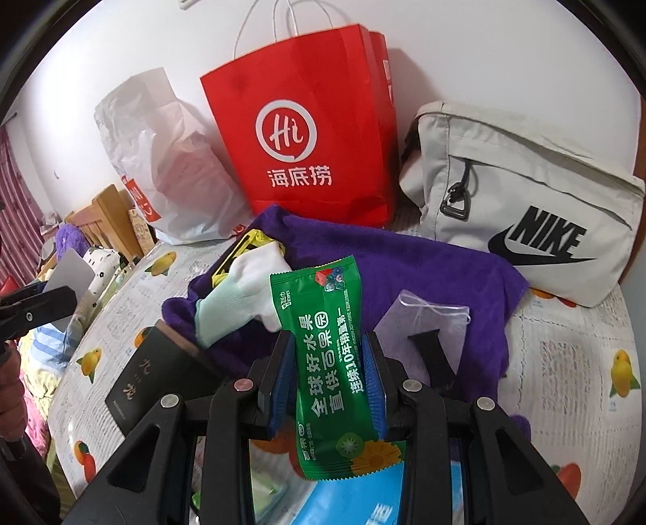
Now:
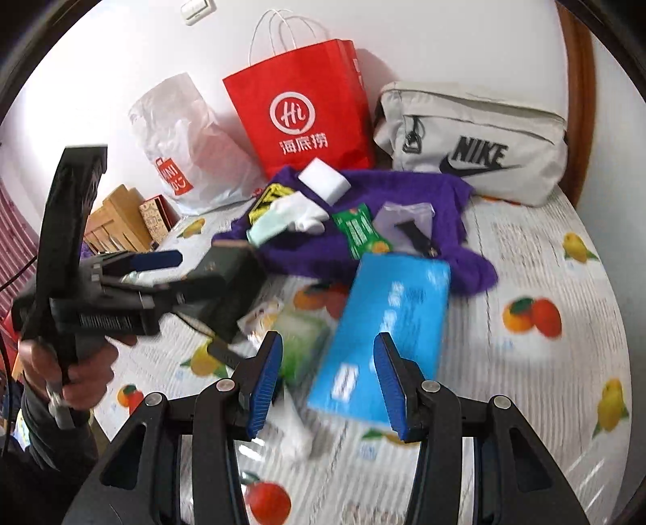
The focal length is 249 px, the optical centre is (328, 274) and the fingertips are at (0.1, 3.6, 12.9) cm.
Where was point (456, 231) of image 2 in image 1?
[498, 361]
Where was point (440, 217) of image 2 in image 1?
[478, 330]
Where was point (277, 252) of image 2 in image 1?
[232, 357]
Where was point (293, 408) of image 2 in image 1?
out of view
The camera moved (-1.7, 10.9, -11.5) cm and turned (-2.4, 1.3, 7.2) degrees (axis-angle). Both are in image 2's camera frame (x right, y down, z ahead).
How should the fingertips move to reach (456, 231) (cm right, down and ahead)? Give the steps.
Match in image 1: (498, 361)
Lens distortion: too large to triangulate
Depth by eye ≈ 27.7 cm
Right of the camera ≈ 16.0 cm
Down from the camera ≈ -5.4 cm
Offset = (right, down, depth) - fingertips = (16.0, -5.4, 27.7) - (0.1, 3.6, 12.9) = (15.9, -9.0, 14.8) cm
Is that point where the fingertips would close? no
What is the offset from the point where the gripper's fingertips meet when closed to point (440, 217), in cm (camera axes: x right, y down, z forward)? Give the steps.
Match in image 1: (478, 330)
Lens distortion: too large to triangulate
Depth by eye ≈ 31.6 cm
Right of the camera ≈ 15.6 cm
Down from the camera ≈ -8.0 cm
Offset = (right, down, depth) - fingertips = (15.6, -8.0, 31.6) - (0.1, 3.6, 12.9) = (15.5, -11.6, 18.7) cm
Is that point where the fingertips would close? no
